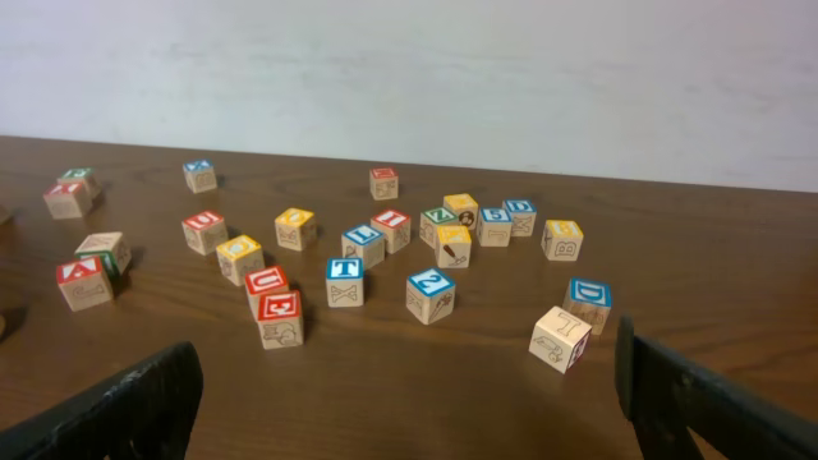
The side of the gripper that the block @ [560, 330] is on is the right.
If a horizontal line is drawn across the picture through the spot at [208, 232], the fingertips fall below it.
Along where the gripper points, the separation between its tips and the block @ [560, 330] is 0.17 m.
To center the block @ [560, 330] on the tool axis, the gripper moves 0.11 m to the right and 0.12 m down.
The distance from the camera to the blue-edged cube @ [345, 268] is 0.35 m.
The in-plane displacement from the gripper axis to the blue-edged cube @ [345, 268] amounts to 0.05 m to the left and 0.10 m down.
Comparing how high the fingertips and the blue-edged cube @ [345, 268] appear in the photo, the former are lower.
